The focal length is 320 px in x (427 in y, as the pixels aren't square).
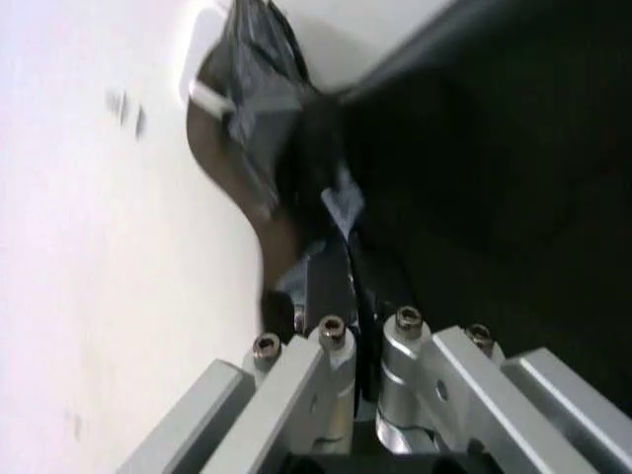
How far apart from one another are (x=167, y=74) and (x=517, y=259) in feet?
0.761

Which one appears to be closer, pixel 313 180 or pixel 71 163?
pixel 313 180

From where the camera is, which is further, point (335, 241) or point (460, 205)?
point (460, 205)

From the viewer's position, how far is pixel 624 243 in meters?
0.155

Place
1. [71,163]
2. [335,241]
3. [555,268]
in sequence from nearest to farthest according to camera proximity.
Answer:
[335,241]
[555,268]
[71,163]

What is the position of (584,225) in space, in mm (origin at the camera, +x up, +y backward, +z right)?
(5, -161, 138)

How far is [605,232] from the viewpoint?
158mm

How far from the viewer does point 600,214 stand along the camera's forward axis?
15.7 centimetres

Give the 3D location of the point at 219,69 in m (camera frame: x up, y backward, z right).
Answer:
(0.062, -0.155, -0.045)

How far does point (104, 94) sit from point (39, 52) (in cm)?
6.3

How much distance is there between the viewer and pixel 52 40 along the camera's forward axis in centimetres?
23.5

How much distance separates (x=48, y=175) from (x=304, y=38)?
0.238 meters

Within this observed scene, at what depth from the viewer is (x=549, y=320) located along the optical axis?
0.177 meters

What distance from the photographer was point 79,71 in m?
0.230

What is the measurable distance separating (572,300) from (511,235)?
4.3 centimetres

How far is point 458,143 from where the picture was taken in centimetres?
16.3

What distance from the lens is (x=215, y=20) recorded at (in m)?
0.191

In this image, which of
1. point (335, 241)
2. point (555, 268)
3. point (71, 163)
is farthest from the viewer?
point (71, 163)

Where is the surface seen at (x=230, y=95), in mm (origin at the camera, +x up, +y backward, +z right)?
(51, -153, -39)

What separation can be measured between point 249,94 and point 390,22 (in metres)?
0.085

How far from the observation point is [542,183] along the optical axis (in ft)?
0.527

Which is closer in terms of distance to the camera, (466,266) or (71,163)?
(466,266)

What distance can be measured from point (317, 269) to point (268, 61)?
0.080 meters
